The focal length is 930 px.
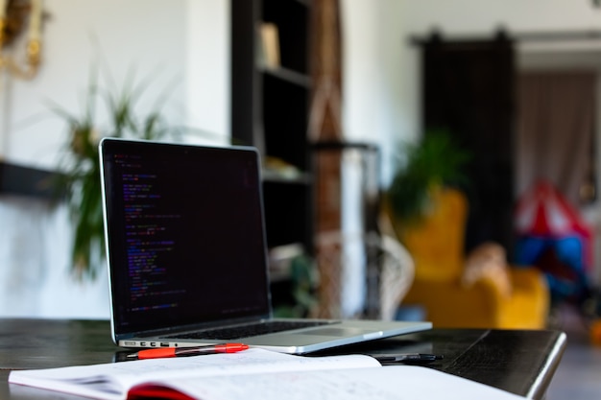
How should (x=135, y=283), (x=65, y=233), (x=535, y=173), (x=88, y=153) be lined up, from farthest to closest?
1. (x=535, y=173)
2. (x=65, y=233)
3. (x=88, y=153)
4. (x=135, y=283)

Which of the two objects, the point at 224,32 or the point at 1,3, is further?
the point at 224,32

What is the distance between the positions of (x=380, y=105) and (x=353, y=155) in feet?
3.05

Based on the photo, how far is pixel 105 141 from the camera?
1136mm

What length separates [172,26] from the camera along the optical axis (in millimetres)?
3045

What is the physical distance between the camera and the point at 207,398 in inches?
26.3

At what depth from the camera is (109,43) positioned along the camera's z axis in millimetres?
3080

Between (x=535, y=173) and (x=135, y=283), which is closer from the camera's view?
(x=135, y=283)

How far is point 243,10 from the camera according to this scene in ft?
10.7

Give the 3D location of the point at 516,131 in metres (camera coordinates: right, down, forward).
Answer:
(1.73, -0.55, 7.48)

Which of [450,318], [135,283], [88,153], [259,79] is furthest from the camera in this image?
[450,318]

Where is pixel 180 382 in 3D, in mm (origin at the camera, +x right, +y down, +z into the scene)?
(-90, 136, 696)

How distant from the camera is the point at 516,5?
7.38 metres

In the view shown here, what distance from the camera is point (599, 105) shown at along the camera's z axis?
9.49 m

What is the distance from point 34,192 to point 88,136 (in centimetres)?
23

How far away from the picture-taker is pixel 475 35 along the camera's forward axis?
24.5ft

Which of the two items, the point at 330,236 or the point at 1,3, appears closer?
the point at 1,3

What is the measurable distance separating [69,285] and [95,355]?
6.70 ft

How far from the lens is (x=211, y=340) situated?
1.09 meters

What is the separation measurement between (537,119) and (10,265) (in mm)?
7733

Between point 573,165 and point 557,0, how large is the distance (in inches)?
105

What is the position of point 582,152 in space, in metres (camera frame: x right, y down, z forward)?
(2.87, -0.48, 9.52)

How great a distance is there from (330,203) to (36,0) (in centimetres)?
285
